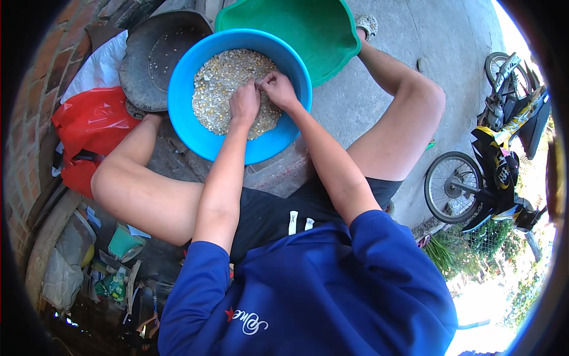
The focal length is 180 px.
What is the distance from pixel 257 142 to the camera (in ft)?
1.902

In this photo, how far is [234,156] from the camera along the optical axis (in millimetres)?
375

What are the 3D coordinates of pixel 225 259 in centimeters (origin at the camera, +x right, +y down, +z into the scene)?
(-9.1, 12.3, 26.1)

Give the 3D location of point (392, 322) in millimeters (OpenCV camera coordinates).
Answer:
(119, 151, 124)

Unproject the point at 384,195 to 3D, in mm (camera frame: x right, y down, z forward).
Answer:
(231, 31, 364)

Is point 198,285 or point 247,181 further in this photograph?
point 247,181

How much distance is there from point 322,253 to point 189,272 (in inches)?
8.59

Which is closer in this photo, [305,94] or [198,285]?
[198,285]

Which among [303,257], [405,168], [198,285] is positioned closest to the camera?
[198,285]

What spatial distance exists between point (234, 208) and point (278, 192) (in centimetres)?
18.5

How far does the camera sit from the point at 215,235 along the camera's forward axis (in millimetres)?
266

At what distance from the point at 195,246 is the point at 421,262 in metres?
0.325

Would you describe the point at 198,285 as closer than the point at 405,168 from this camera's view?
Yes

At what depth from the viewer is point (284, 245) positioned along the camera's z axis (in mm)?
326

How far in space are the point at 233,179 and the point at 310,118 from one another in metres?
0.217

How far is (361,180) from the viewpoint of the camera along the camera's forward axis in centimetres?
30.9

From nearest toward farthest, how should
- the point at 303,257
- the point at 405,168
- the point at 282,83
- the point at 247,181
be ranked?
1. the point at 303,257
2. the point at 405,168
3. the point at 282,83
4. the point at 247,181

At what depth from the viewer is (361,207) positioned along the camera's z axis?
0.271 m

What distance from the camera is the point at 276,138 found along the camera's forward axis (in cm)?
55.6

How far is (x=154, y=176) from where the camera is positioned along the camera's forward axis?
0.320m

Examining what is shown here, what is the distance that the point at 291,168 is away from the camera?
456 mm

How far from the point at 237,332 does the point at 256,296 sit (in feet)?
0.225

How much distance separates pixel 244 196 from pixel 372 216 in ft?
0.926
